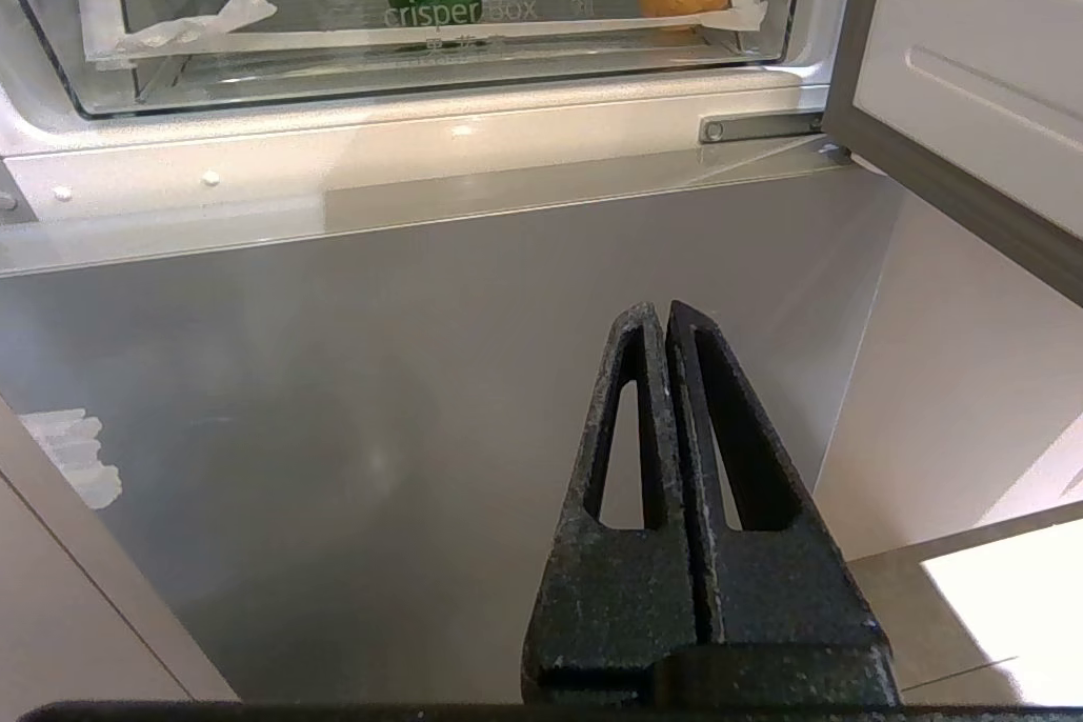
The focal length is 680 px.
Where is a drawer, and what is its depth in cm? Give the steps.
Location: (404, 65)
Edge pixels: (42, 41), (789, 41)
Span in pixels = 789 - 42 = 747 px
Real span ≈ 44.8 cm
Depth = focal length × real span / span in pixels = 680 × 44.8 / 747 = 40.8 cm
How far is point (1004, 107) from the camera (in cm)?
31.9
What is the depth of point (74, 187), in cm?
39.8
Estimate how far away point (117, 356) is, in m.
0.400
